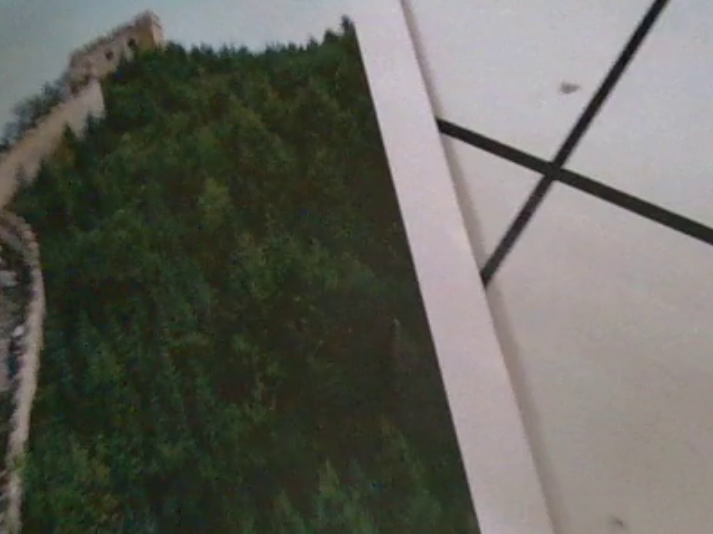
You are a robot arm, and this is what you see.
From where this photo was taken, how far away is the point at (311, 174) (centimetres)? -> 21.6 centimetres
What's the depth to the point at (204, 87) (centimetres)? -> 24.9 centimetres
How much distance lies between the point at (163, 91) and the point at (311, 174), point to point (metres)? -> 0.075 metres
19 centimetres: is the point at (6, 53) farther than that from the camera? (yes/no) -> yes
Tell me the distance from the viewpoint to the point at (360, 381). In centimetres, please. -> 18.2 centimetres
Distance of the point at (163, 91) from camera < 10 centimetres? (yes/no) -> no
